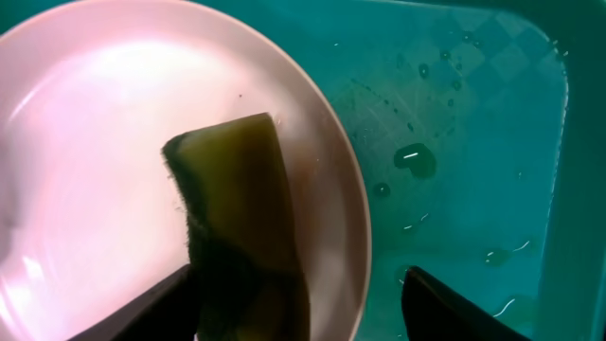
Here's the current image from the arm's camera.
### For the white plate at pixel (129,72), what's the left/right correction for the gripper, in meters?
0.077 m to the left

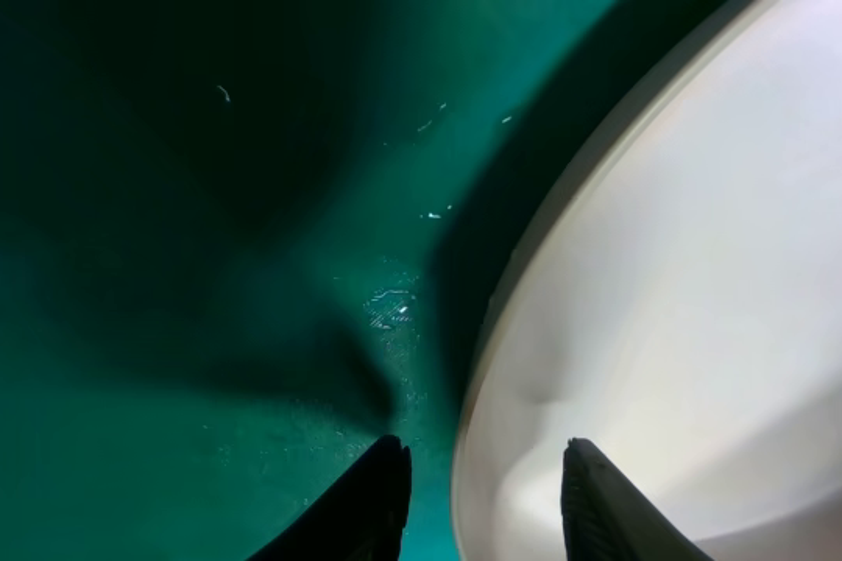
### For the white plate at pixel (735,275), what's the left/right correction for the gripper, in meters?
0.052 m to the right

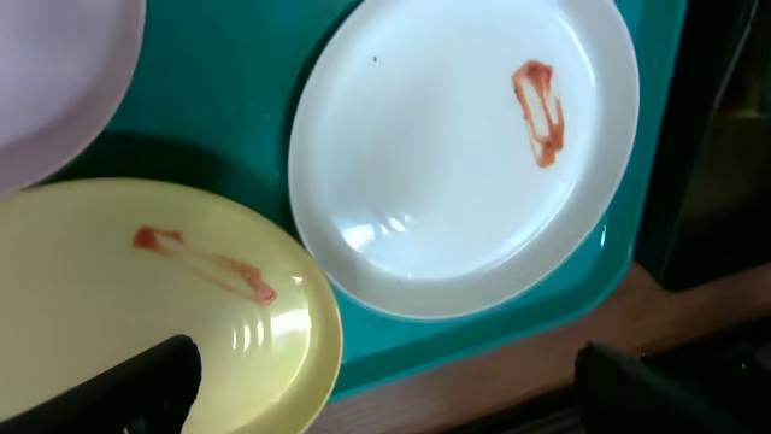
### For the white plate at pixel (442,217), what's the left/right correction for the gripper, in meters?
0.033 m to the right

